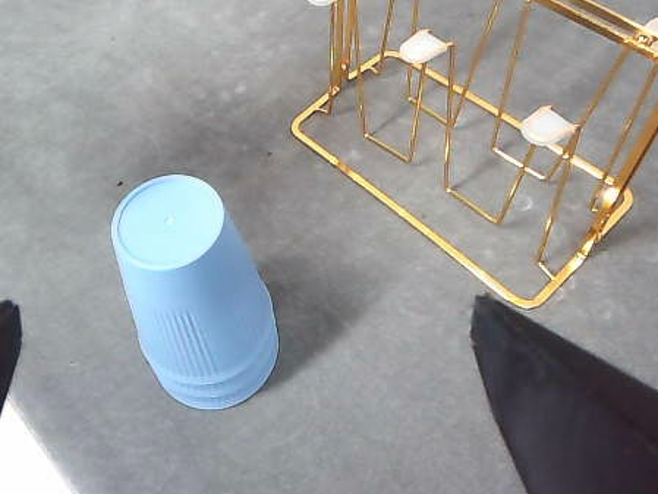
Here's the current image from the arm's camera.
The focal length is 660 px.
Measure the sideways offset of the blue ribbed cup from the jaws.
2.6 cm to the left.
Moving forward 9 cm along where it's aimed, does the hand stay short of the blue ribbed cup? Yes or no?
Yes.
